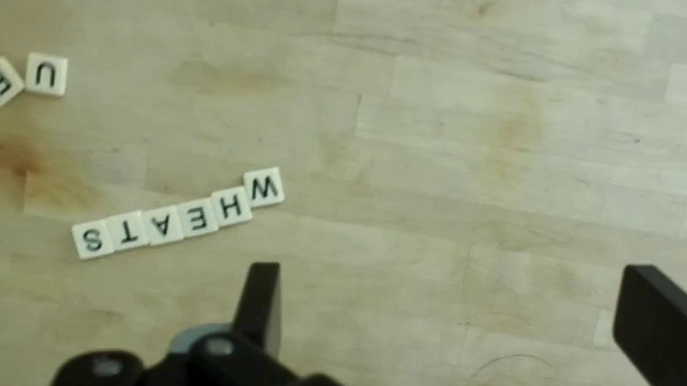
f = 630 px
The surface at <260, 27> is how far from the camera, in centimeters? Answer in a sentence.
Looking through the camera, the surface at <260, 27> is about 32.5 cm away.
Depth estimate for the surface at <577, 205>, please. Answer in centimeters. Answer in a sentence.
The z-distance from the camera to the surface at <577, 205> is 35.2 cm.
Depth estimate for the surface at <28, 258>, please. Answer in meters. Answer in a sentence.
Relative to the camera, the surface at <28, 258> sits at a depth of 0.327 m.
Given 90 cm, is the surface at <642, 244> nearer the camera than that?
yes
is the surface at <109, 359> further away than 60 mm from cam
yes
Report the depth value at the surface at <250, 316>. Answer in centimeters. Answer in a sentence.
Relative to the camera, the surface at <250, 316> sits at a depth of 12.7 cm.
